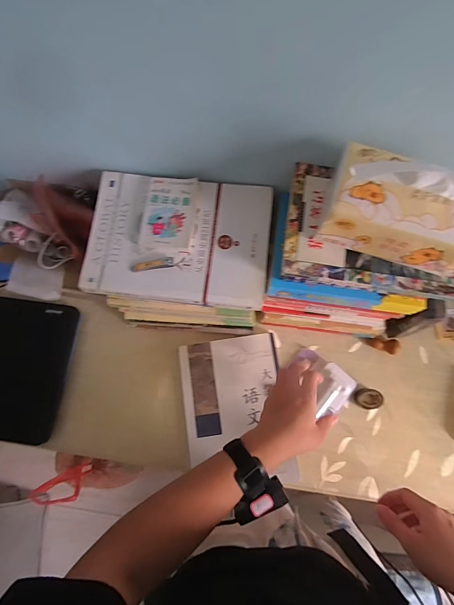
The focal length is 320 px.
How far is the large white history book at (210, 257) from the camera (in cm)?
43.7
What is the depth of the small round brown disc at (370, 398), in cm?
58.5
